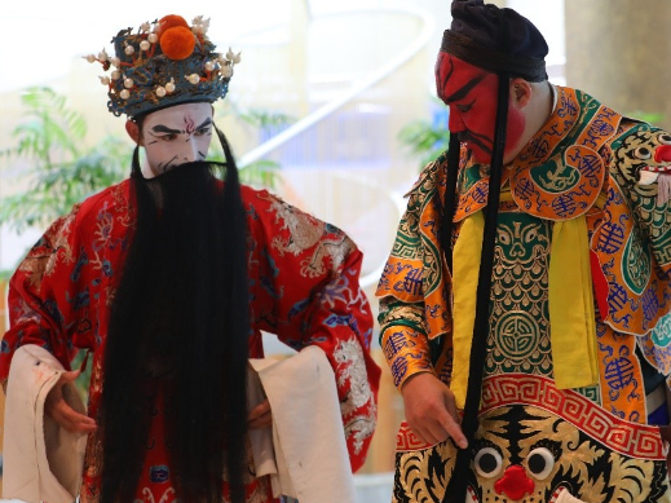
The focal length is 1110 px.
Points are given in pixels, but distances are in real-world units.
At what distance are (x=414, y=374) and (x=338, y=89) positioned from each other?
496 cm

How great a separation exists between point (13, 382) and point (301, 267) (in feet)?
1.86

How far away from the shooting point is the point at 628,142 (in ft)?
5.27

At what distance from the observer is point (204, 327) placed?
1940 mm

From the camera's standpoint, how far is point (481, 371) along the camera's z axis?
1.59m

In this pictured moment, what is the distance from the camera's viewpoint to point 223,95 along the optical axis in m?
2.13

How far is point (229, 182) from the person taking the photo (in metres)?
2.07

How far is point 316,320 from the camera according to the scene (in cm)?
209

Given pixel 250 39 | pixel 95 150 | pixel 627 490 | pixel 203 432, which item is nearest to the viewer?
pixel 627 490

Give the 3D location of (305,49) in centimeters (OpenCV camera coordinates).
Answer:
(-17, -113, 624)

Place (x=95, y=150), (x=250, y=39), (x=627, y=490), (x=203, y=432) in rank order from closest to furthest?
(x=627, y=490)
(x=203, y=432)
(x=95, y=150)
(x=250, y=39)

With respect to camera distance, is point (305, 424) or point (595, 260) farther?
point (305, 424)

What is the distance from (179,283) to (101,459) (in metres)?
0.34

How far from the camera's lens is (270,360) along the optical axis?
6.56 feet

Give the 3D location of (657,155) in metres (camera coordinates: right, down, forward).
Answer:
(0.45, -0.13, 1.56)

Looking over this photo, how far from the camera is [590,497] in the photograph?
1.53 metres

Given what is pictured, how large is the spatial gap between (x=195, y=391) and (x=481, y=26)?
79cm

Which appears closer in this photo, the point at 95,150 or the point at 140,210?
the point at 140,210

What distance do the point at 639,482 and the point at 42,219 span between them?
4.05 m

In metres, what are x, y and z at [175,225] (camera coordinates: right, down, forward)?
(-0.29, -0.05, 2.02)

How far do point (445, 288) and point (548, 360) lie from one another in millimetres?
204

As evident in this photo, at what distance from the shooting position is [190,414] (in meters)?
1.93

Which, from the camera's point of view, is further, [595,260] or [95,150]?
[95,150]
